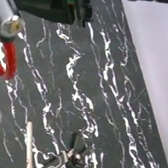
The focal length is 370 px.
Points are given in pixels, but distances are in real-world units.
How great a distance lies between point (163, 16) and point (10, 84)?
444 millimetres

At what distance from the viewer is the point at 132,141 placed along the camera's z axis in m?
0.803

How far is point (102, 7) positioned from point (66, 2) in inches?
20.28

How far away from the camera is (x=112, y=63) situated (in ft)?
2.709

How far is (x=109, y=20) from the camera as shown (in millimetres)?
863

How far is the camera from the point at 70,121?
679 millimetres

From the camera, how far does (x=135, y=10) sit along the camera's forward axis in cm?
93.2

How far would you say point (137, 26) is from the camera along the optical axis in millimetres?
930

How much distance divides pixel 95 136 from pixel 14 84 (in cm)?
20.5

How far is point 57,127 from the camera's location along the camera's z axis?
65.0cm

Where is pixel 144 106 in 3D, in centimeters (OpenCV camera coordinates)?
(13.6, 5.5, 87.3)

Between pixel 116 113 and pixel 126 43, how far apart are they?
0.184 meters

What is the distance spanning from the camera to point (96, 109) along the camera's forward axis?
743 millimetres

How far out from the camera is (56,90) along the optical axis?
2.209 feet

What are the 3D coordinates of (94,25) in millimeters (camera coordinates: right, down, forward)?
(19, -122, 816)

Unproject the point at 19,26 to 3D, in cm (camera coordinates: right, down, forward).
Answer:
(-5.9, -5.1, 33.9)
